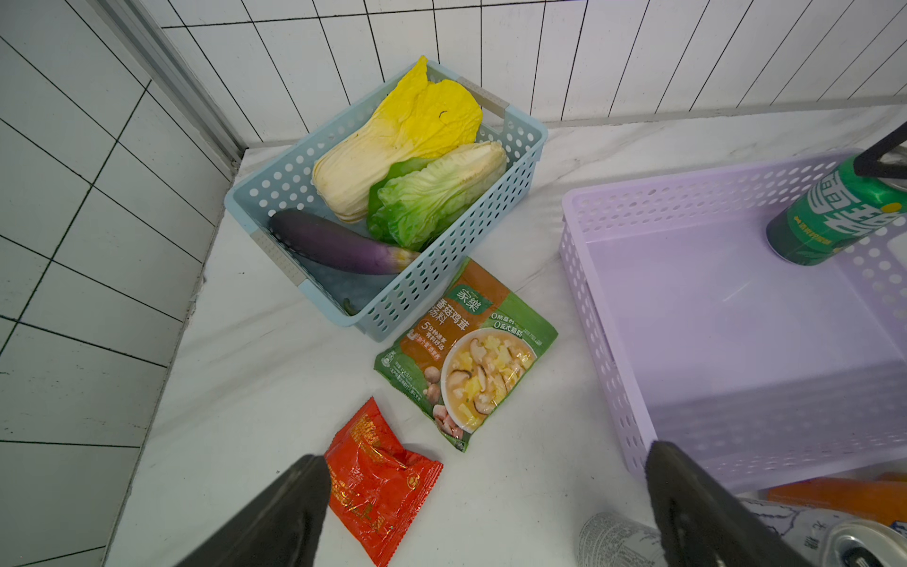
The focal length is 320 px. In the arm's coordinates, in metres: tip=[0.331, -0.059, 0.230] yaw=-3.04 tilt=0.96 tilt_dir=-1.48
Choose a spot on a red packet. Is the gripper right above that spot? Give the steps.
Red packet: pixel (382, 477)
Where the gripper would land: (468, 466)
Gap right in the picture: about -0.073 m
Gap up in the picture: about -0.008 m
Picture right, in the arm's axes = (cos(yaw), sin(yaw)) = (cos(-3.04), sin(-3.04)) = (-0.995, -0.101)
Picture up, in the arm's axes = (-sin(yaw), cos(yaw)) = (0.101, -0.995)
Move = gap right * picture right + gap up * picture up = -0.073 * (-0.995, -0.101) + (-0.008) * (0.101, -0.995) = (0.072, 0.015) m
Target = tip + move = (0.331, -0.059) + (0.072, 0.015) = (0.403, -0.044) m
Distance to move = sqrt(0.072^2 + 0.015^2) = 0.074 m
Lined up (within 0.02 m)? 0.074 >= 0.02, so no
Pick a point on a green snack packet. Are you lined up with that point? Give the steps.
Green snack packet: pixel (470, 349)
Where the gripper would land: (468, 466)
Gap right in the picture: about 0.003 m
Gap up in the picture: about 0.097 m
Picture right, in the arm's axes = (cos(yaw), sin(yaw)) = (cos(-3.04), sin(-3.04)) = (-0.995, -0.101)
Picture up, in the arm's axes = (-sin(yaw), cos(yaw)) = (0.101, -0.995)
Move = gap right * picture right + gap up * picture up = 0.003 * (-0.995, -0.101) + 0.097 * (0.101, -0.995) = (0.007, -0.097) m
Target = tip + move = (0.331, -0.059) + (0.007, -0.097) = (0.338, -0.156) m
Distance to move = sqrt(0.007^2 + (-0.097)^2) = 0.097 m
Lined up (within 0.02 m)? 0.097 >= 0.02, so no
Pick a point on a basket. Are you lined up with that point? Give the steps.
Basket: pixel (751, 351)
Where the gripper would land: (468, 466)
Gap right in the picture: about 0.288 m
Gap up in the picture: about 0.096 m
Picture right, in the arm's axes = (cos(yaw), sin(yaw)) = (cos(-3.04), sin(-3.04)) = (-0.995, -0.101)
Picture up, in the arm's axes = (-sin(yaw), cos(yaw)) = (0.101, -0.995)
Move = gap right * picture right + gap up * picture up = 0.288 * (-0.995, -0.101) + 0.096 * (0.101, -0.995) = (-0.277, -0.125) m
Target = tip + move = (0.331, -0.059) + (-0.277, -0.125) = (0.054, -0.184) m
Distance to move = sqrt((-0.277)^2 + (-0.125)^2) = 0.304 m
Lined up (within 0.02 m)? 0.304 >= 0.02, so no
